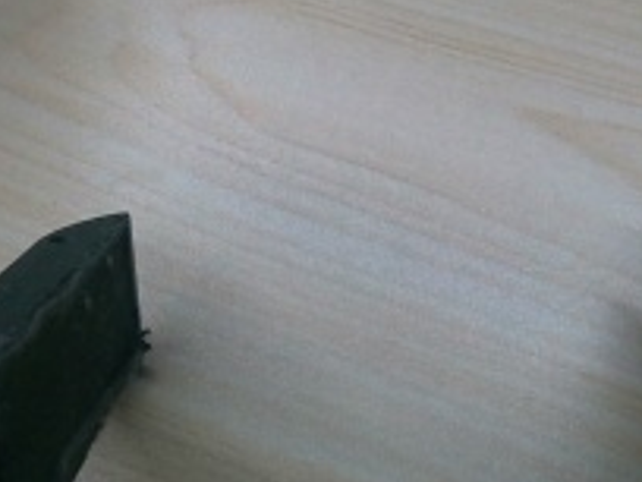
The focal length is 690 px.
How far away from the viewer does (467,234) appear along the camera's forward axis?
11.1 cm

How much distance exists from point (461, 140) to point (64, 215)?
0.227 ft

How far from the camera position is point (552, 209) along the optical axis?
113 mm

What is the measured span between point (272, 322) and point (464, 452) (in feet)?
0.111

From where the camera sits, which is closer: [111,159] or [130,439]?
[130,439]

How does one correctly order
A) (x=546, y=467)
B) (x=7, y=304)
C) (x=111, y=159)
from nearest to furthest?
(x=7, y=304) < (x=546, y=467) < (x=111, y=159)

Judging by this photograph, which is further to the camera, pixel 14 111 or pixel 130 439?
pixel 14 111

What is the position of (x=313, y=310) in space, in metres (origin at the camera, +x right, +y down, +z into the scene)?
(-0.001, 0.011, 0.107)

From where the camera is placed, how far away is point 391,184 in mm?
116

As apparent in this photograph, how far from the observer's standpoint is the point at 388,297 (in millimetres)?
107

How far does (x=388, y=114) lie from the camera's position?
12.3cm

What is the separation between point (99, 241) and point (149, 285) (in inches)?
1.17

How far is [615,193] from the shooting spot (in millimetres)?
113

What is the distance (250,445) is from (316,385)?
1.2 cm

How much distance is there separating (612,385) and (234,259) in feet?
0.198

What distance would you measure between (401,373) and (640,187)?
52 millimetres

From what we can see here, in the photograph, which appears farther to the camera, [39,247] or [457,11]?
[457,11]

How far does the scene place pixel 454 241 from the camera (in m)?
0.111

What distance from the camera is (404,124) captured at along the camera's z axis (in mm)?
122

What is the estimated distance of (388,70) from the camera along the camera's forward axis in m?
0.127

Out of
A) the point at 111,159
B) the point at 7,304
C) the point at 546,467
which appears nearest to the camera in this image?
the point at 7,304

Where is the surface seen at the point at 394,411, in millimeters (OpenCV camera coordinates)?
(11, 24, 99)

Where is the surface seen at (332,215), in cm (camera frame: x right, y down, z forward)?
(0.2, -0.4, 11.4)
